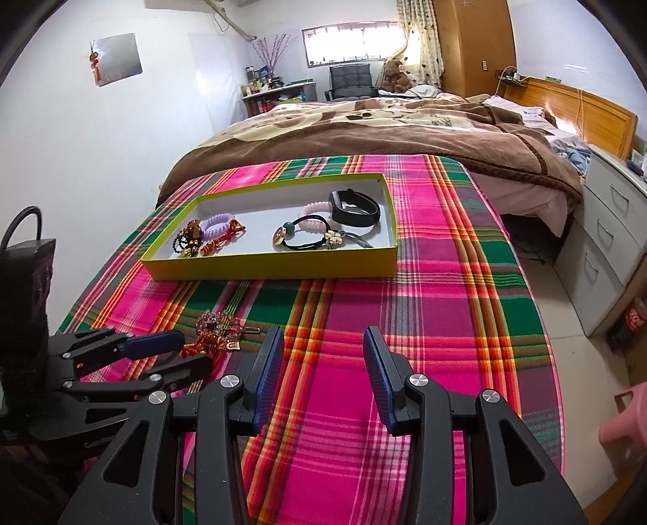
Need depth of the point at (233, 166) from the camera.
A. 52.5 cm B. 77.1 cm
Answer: B
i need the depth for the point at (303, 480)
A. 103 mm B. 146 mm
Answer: A
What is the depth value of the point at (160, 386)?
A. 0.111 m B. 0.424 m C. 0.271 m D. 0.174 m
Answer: A
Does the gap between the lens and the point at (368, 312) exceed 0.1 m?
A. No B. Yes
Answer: B
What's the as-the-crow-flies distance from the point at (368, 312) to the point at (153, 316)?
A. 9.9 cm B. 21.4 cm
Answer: B
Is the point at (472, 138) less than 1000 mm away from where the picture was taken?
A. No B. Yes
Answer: B
